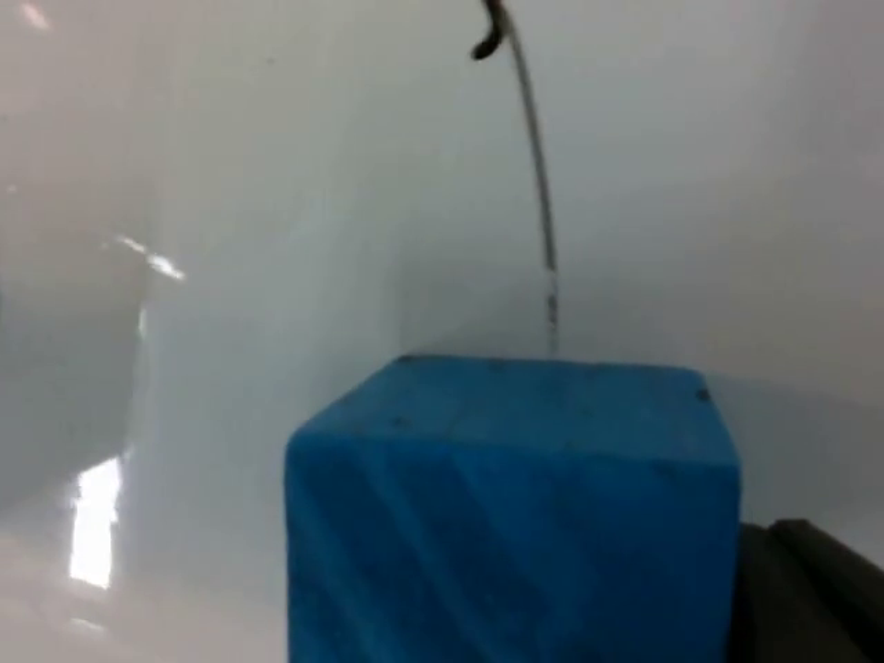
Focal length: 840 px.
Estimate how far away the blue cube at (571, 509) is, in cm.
9.6
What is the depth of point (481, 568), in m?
0.10
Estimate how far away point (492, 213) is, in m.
0.14
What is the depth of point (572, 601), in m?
0.10
